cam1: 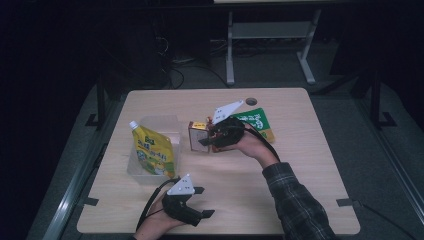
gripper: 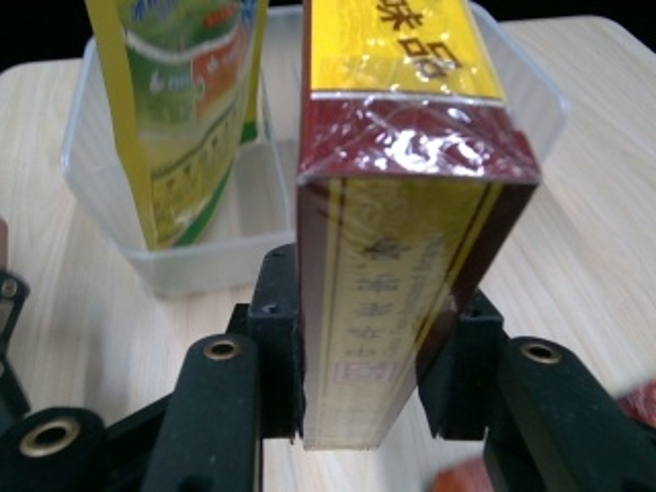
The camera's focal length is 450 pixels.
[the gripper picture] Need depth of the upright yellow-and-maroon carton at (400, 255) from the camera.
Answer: about 5.4 cm
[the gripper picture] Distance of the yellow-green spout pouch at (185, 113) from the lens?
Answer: about 18.0 cm
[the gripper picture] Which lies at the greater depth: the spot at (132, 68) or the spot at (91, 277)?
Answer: the spot at (91, 277)
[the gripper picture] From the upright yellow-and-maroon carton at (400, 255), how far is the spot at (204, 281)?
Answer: about 20.2 cm
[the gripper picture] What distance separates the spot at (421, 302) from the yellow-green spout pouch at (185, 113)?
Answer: about 15.0 cm
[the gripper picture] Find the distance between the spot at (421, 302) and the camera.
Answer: about 6.3 cm
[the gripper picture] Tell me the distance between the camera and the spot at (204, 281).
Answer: about 24.1 cm
